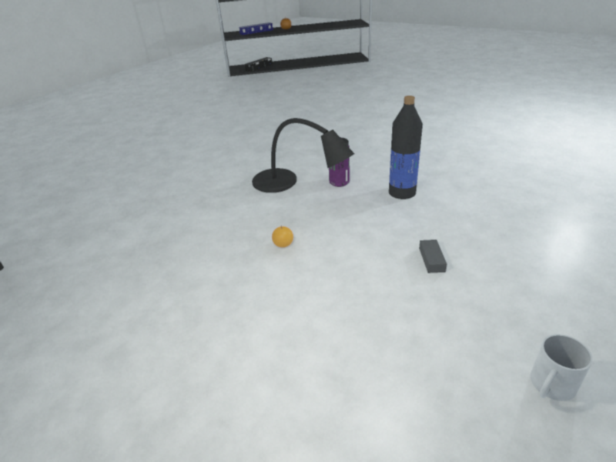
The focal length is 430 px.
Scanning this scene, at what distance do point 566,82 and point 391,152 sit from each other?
1.440 meters

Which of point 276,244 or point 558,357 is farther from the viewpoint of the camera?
point 276,244

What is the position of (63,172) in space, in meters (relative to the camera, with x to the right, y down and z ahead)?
(-0.945, -0.225, 1.673)

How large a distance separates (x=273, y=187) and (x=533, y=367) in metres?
0.924

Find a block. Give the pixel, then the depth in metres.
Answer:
(433,256), 1.087 metres

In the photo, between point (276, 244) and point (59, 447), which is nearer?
point (59, 447)

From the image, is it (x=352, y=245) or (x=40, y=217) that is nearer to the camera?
(x=352, y=245)

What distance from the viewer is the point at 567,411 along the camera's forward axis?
0.764m

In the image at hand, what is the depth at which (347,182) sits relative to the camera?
1454 mm

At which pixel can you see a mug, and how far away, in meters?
(557, 374), 0.750 meters

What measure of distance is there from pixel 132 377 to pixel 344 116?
146.7cm

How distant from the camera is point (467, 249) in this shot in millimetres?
1148

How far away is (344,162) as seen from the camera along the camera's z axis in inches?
55.20

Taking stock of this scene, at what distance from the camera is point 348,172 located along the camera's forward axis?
4.713 ft

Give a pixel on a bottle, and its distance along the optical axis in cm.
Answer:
(405, 151), 127.4 cm

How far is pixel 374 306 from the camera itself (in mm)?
1000

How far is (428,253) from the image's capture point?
3.602ft

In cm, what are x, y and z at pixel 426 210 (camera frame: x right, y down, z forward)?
(36.0, -6.2, 130.9)

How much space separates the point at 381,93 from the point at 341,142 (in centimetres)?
112.3

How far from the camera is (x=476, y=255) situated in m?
1.126
